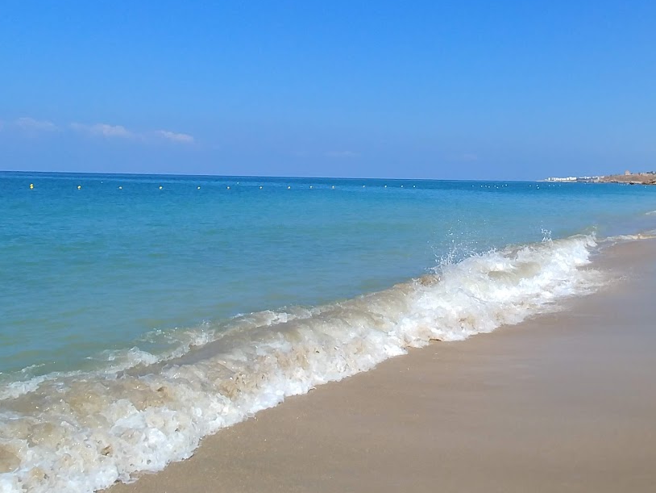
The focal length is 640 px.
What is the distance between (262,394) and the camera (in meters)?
6.15

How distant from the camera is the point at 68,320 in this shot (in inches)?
366

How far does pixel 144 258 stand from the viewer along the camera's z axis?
1557 cm

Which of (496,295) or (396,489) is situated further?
(496,295)

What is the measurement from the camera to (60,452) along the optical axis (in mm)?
4891

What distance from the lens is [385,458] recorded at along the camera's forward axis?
15.5 ft

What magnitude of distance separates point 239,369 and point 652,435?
12.2 ft

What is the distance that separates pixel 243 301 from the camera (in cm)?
1045

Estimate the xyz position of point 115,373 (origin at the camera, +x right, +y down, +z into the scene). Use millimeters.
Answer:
(-1930, 1155, 6808)

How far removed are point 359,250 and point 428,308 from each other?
7.89 meters

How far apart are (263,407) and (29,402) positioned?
1.85 m

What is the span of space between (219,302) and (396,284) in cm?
313

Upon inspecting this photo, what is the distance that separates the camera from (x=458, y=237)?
20.7 meters

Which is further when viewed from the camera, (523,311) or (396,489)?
(523,311)

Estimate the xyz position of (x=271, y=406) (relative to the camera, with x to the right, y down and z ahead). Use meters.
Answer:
(-0.42, 1.35, 5.96)

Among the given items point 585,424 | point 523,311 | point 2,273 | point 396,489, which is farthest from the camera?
point 2,273

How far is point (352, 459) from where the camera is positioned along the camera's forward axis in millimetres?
4741

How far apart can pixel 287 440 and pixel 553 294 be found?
23.4ft

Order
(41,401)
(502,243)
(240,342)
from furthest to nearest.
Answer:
(502,243), (240,342), (41,401)

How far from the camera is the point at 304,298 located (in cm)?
1056

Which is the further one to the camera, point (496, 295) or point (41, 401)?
point (496, 295)

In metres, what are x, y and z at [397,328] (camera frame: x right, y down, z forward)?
(0.93, 1.02, 8.26)

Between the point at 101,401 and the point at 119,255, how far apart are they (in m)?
10.9
